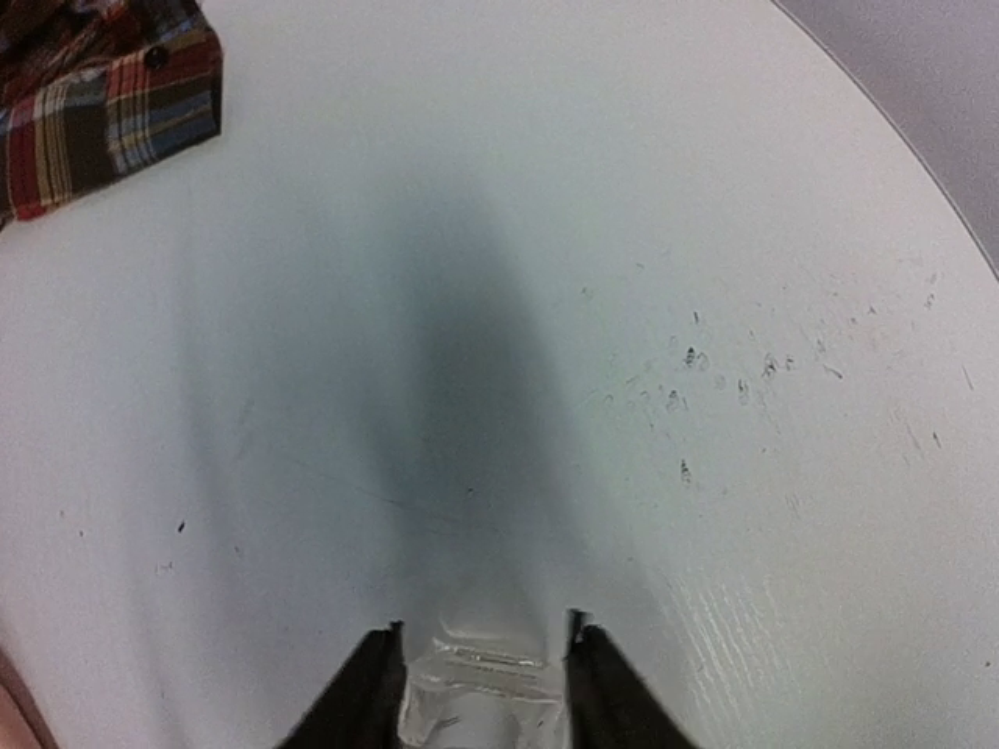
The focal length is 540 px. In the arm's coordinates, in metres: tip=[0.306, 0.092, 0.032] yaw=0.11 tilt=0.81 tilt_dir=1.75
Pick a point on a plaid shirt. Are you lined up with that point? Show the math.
Plaid shirt: at (110, 81)
Where the gripper would land if it went straight down: (507, 623)
Offset right in the picture ~ -0.178 m
Offset up in the picture ~ 0.207 m
Picture right, in the arm's axes = (cos(yaw), sin(yaw)) = (cos(0.11), sin(0.11)) = (0.994, 0.110)
Picture up, in the arm's axes = (-sin(yaw), cos(yaw)) = (-0.110, 0.994)
Move = offset right * picture right + offset up * picture up = -0.178 * (0.994, 0.110) + 0.207 * (-0.110, 0.994) = (-0.200, 0.186) m
Target = tip + move = (0.306, 0.092) + (-0.200, 0.186) = (0.106, 0.278) m
Distance to move = sqrt((-0.200)**2 + 0.186**2) = 0.273 m
Lined up (within 0.02 m)? 0.273 >= 0.02, so no
